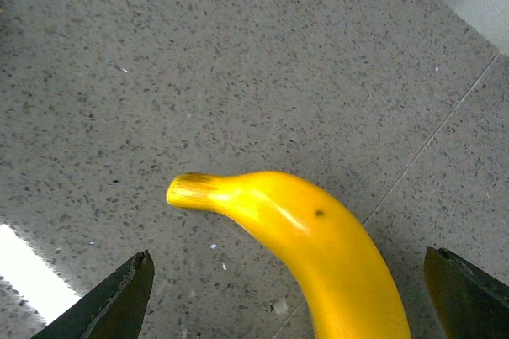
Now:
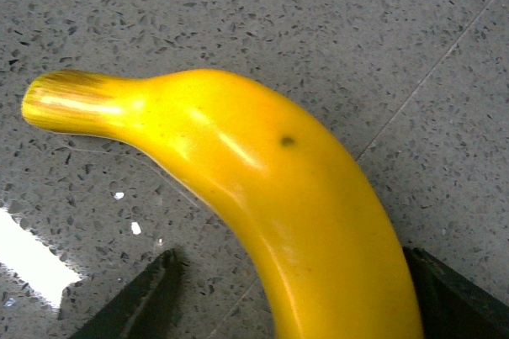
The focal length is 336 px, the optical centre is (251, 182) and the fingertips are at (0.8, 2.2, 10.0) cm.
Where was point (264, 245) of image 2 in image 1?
[305, 274]
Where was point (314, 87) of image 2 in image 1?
[334, 173]
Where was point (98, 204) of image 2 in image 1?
[201, 252]
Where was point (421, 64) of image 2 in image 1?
[408, 152]
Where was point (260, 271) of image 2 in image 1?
[304, 290]
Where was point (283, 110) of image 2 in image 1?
[316, 195]
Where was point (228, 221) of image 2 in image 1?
[284, 260]
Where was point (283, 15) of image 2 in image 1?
[311, 127]
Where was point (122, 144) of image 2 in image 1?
[215, 213]
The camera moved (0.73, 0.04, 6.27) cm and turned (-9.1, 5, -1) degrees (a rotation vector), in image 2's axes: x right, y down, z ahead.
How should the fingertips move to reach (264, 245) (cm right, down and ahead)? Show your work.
In image 1: (305, 274)
Lens distortion: small
Without the rotation = (305, 274) rotated by (9.1, -5, 1) degrees = (273, 219)
Parallax in y = 219 - 245 = -26 px
Pixels from centre = 219 - 182 = 37 px
Depth = (focal length · move down - pixels from centre · move ahead) / parallax = (336 · 0.04 - 37 · 6.27) / (-26) = (13.44 - 231.99) / (-26) = -218.55 / (-26) = 8.4 cm
Right of the camera = (x - centre x) · depth / focal length = (264 - 251) · 8.4 / 336 = 0.3 cm
Down from the camera = (y - centre y) · depth / focal length = (245 - 182) · 8.4 / 336 = 1.6 cm
Offset = (right, down, depth) - fingertips = (0.3, 1.6, 8.4) - (0.8, 2.2, 10.0) = (-0.5, -0.6, -1.6) cm
Is that point where the fingertips would close? maybe
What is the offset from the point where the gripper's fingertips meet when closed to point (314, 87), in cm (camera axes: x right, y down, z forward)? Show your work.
In image 1: (334, 173)
Lens distortion: small
Without the rotation = (334, 173) rotated by (9.1, -5, 1) degrees = (305, 121)
Parallax in y = 121 - 87 = 34 px
Pixels from centre = 121 - 182 = -61 px
Depth = (focal length · move down - pixels from centre · move ahead) / parallax = (336 · 0.04 - (-61) · 6.27) / 34 = (13.44 - (-382.47)) / 34 = 395.91 / 34 = 11.6 cm
Right of the camera = (x - centre x) · depth / focal length = (314 - 251) · 11.6 / 336 = 2.2 cm
Down from the camera = (y - centre y) · depth / focal length = (87 - 182) · 11.6 / 336 = -3.3 cm
Offset = (right, down, depth) - fingertips = (2.2, -3.3, 11.6) - (0.8, 2.2, 10.0) = (1.4, -5.5, 1.6) cm
Is that point where the fingertips would close? no
